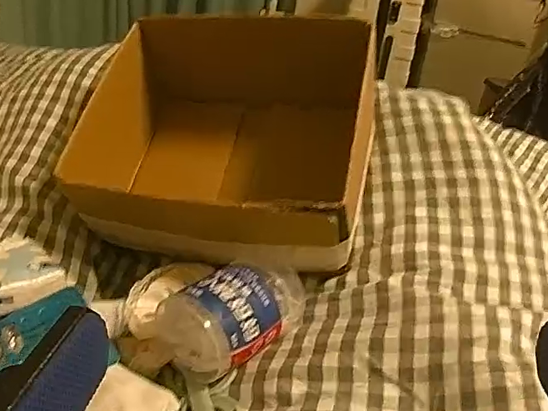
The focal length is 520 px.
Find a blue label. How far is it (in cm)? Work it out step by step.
Position in the image: (240, 303)
Edge pixels: (216, 270), (264, 346)
Size in pixels = sqrt((264 - 216)**2 + (346 - 270)**2) = 90 px
Physical size ~ 5.6 cm
Depth = focal length * physical size / size in pixels = 520 * 5.6 / 90 = 32.4 cm
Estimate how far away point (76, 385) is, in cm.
8.6
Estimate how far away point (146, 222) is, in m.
0.342
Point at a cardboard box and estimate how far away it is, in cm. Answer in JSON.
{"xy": [221, 141], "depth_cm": 47.8}
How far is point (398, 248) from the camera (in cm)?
38.6
